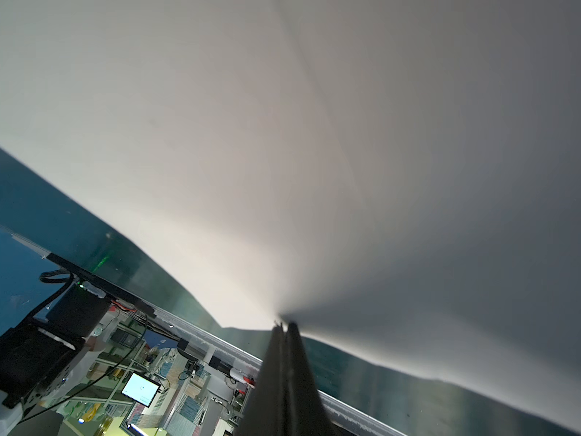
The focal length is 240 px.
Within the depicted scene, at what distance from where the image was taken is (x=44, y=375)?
31.0 centimetres

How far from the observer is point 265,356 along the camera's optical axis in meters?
0.082

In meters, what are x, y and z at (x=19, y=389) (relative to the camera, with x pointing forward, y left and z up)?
(0.292, 0.327, -0.193)

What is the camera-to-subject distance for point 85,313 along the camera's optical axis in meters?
0.351

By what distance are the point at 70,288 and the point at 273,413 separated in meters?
0.443

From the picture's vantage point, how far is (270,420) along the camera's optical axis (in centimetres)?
6.3

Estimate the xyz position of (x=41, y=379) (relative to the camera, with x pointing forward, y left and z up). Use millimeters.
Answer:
(308, 317, -191)

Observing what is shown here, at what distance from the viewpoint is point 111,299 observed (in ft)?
1.232

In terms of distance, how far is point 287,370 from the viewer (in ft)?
0.251

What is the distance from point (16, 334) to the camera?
0.309 metres

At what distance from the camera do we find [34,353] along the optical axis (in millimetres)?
312

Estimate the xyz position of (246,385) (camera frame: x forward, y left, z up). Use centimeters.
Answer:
(83.4, 15.0, -51.5)

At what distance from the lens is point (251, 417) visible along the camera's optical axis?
0.062m
